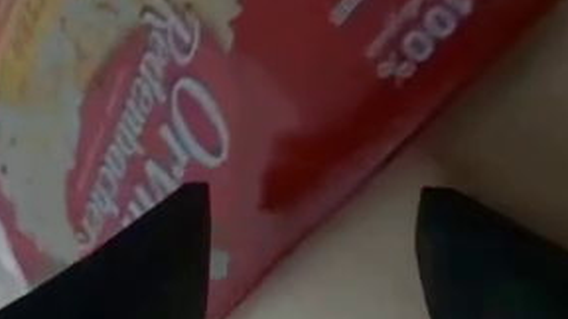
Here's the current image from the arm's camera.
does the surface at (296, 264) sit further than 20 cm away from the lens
No.
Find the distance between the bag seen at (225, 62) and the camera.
10.7 cm.
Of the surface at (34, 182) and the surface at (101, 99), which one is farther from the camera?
The surface at (34, 182).
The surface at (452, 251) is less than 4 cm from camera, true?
No.
